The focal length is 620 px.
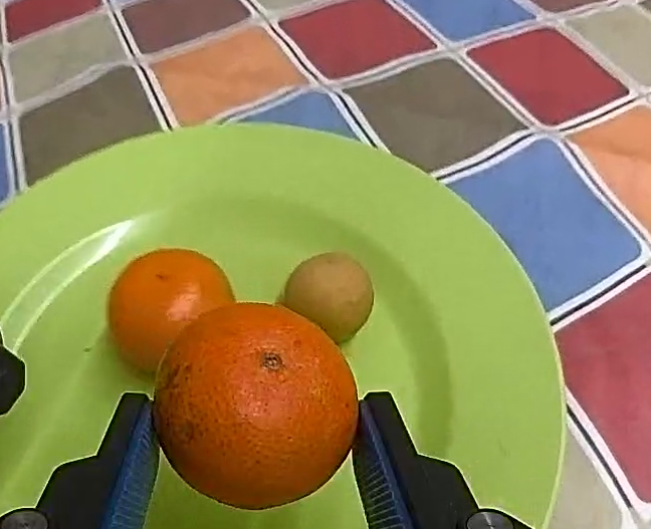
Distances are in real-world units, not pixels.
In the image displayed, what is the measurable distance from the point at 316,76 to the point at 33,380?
191mm

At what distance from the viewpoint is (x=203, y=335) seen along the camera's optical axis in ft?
0.38

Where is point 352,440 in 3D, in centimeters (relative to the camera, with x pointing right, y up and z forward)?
(0.6, -3.4, 11.7)

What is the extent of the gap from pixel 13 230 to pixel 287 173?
10.7 centimetres

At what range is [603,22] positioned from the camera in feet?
1.06

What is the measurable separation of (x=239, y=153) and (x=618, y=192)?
0.521ft

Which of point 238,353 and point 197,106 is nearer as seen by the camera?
point 238,353

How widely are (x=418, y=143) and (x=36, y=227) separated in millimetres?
160

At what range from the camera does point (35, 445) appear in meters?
0.18

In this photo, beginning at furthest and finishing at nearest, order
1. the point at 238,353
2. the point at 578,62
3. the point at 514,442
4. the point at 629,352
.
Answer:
the point at 578,62 → the point at 629,352 → the point at 514,442 → the point at 238,353

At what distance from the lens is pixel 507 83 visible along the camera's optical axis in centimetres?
28.6

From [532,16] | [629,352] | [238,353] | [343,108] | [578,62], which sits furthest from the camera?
[532,16]

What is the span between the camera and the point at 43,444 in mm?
178

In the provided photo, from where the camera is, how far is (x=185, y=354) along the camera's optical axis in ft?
0.37

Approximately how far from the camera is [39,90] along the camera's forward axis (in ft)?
0.98

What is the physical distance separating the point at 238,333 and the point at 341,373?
21mm

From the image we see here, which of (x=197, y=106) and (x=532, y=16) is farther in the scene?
(x=532, y=16)

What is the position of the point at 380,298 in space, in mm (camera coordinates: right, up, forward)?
(18, -11, 205)

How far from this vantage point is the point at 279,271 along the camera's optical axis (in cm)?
21.4

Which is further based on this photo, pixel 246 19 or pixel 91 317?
pixel 246 19

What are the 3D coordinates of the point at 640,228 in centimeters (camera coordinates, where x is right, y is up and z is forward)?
(12.9, 1.4, 23.0)

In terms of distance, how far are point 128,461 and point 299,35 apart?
0.27m

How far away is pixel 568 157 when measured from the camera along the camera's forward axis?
0.835ft
